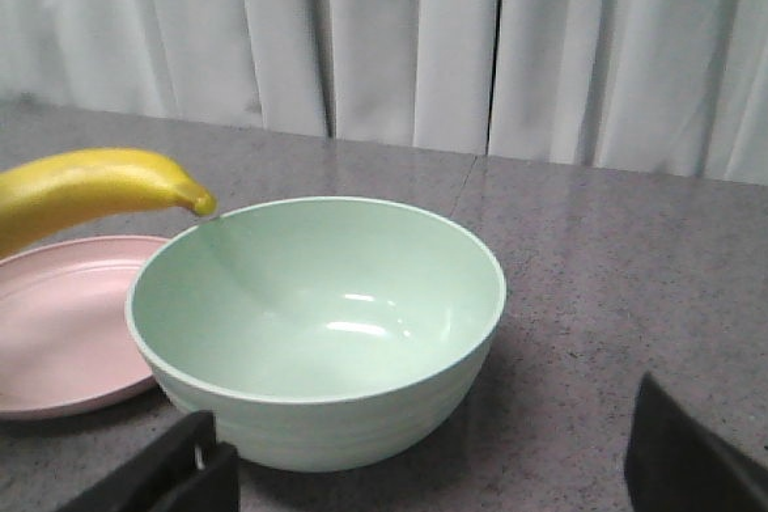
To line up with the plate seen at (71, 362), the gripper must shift left.
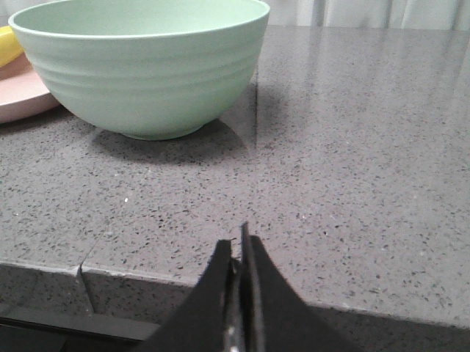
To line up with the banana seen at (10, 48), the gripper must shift left.
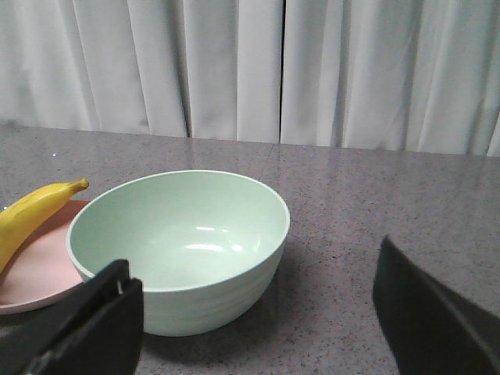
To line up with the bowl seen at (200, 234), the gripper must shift left.
